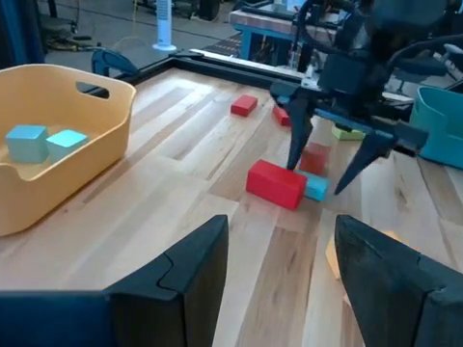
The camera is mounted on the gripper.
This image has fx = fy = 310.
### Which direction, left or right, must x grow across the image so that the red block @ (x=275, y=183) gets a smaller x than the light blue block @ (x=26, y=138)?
Left.

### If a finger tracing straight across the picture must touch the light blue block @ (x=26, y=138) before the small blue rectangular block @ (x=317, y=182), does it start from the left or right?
Left.

